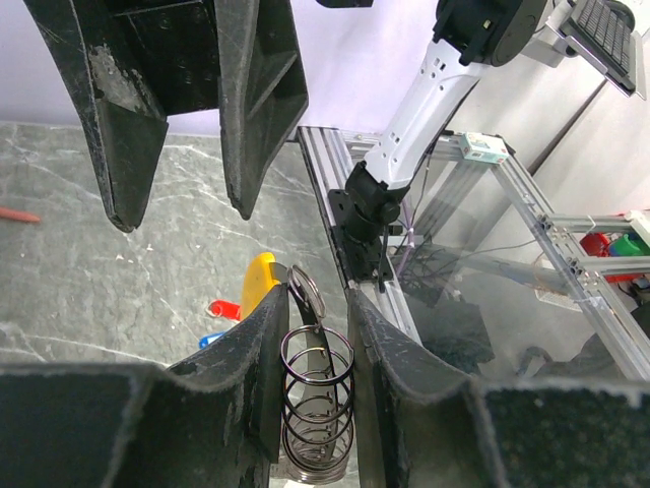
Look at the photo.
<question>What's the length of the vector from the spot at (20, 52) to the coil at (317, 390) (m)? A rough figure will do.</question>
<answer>0.75 m.</answer>
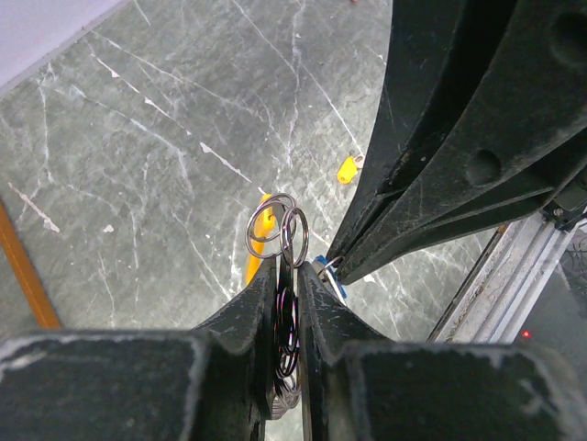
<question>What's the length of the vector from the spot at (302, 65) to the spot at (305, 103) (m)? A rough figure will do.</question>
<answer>0.07 m.</answer>
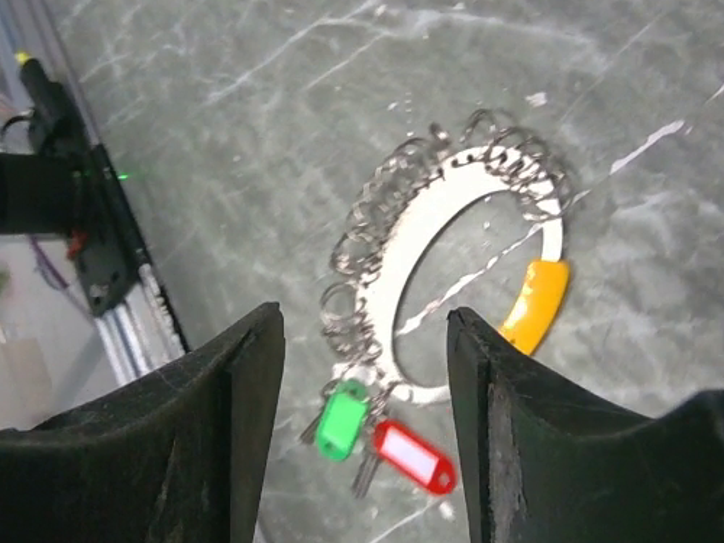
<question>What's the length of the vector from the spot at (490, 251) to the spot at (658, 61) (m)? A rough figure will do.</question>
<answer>0.10 m.</answer>
